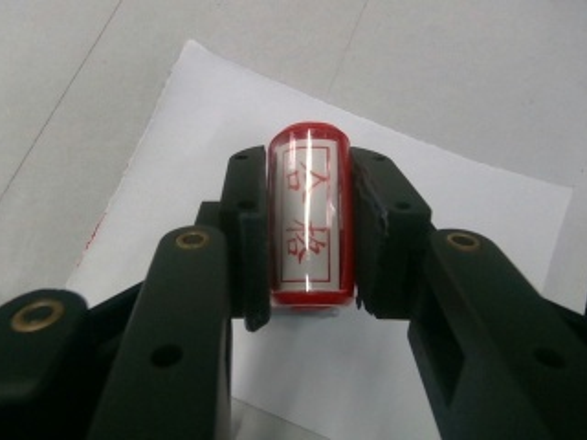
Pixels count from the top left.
Of the spot at pixel (109, 151) and the red stamp at pixel (309, 220), the lower depth value goes to the red stamp at pixel (309, 220).
From the viewpoint of this photo, the spot at pixel (30, 156) is 13.9 cm away.
Of the two, the spot at pixel (520, 129) and the spot at pixel (575, 349), the one nearest the camera is the spot at pixel (575, 349).
The distance of the spot at pixel (576, 226) from the red stamp at pixel (309, 220) is about 10.7 cm.
The range from the camera to the spot at pixel (576, 226) is 14.5 cm.
